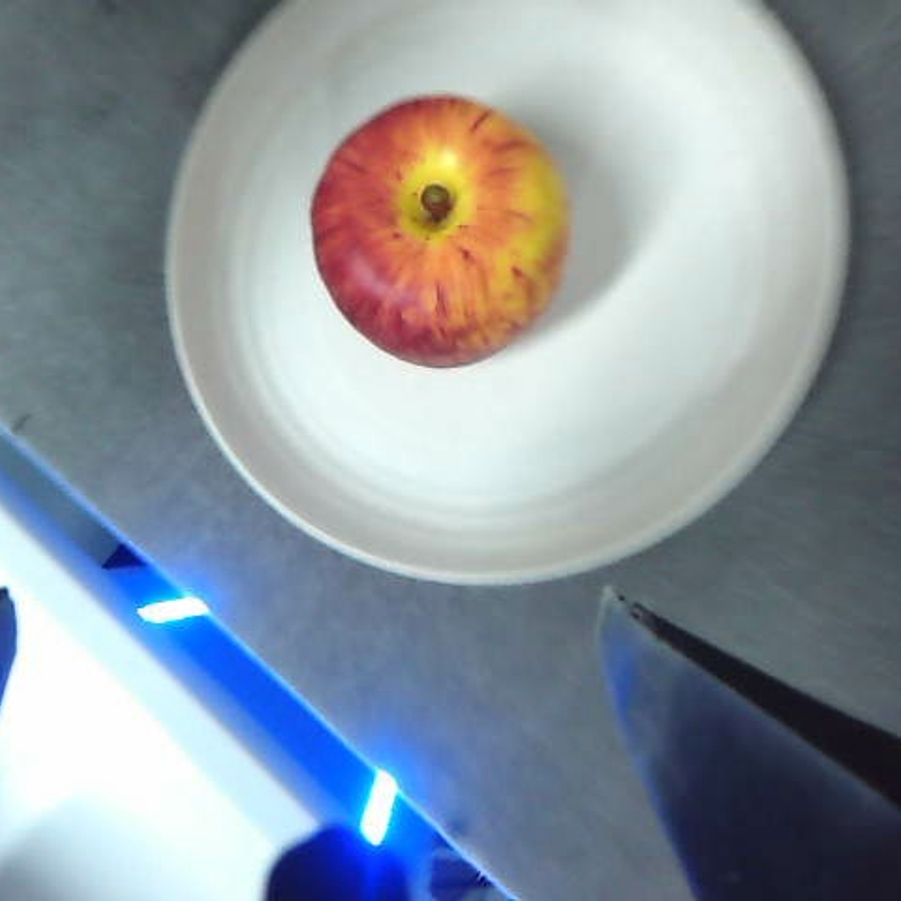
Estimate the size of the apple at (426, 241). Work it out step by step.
Real size ≈ 6.7 cm
Edges: (348, 320), (533, 136)
Size in the image = √((533 - 348)² + (320 - 136)²) = 261 px
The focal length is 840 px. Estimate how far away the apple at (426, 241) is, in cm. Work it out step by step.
Depth = focal length · real size / size in the image = 840 · 6.7 / 261 = 21.6 cm
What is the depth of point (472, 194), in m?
0.214
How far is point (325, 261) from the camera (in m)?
0.230
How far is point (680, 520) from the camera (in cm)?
25.2
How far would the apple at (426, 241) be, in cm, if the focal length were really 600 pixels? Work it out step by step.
Depth = focal length · real size / size in the image = 600 · 6.7 / 261 = 15.4 cm
